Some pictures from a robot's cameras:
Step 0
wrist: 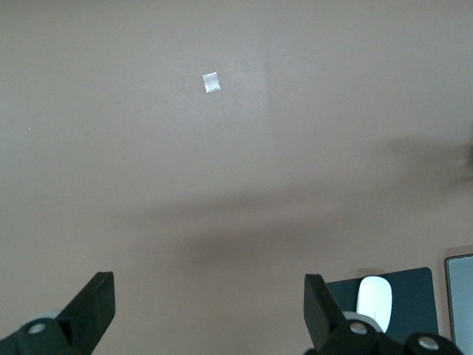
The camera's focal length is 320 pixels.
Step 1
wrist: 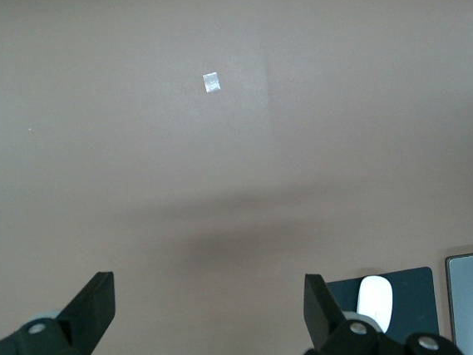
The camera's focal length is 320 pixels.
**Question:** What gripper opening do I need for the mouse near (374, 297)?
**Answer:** 6.0cm.

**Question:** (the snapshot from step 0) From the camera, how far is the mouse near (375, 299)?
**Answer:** 56.3cm.

